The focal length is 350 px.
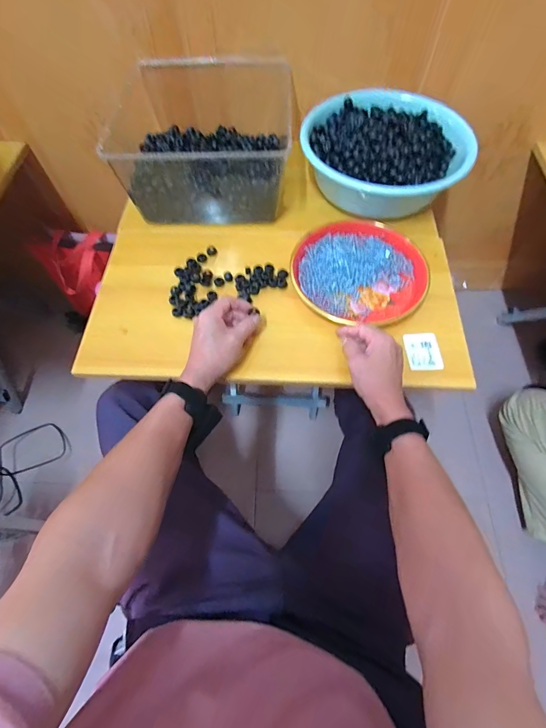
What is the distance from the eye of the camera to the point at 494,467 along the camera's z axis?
35.28 inches

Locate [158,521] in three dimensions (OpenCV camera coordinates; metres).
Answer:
(-0.113, 0.154, 0.334)

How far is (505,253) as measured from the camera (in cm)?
102.1

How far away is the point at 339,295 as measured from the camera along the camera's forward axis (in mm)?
567

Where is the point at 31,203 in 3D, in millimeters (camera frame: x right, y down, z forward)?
(-741, -491, 1065)

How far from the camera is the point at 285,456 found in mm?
959

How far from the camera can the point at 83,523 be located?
0.944 ft

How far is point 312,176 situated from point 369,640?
2.480ft

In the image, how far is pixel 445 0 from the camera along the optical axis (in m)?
0.583

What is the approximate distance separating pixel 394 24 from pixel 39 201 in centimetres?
104.8

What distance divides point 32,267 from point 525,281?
1.594 meters

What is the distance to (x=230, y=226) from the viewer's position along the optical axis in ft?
2.121

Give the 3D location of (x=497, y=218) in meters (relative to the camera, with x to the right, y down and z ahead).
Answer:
(0.574, -0.372, 0.904)

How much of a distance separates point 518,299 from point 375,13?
884mm

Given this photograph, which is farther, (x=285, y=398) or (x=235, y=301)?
(x=285, y=398)

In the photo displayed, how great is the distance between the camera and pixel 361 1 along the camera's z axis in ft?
1.944

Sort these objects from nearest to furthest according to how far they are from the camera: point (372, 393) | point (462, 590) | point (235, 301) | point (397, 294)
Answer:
point (462, 590) → point (372, 393) → point (235, 301) → point (397, 294)

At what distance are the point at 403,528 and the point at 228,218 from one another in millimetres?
562

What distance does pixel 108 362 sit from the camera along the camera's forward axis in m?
0.529

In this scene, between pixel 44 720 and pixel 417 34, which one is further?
pixel 417 34

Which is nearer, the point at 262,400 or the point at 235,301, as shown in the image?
the point at 235,301

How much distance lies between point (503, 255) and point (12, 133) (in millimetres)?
1294

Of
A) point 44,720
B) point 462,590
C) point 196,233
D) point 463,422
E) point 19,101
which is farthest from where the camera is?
point 463,422
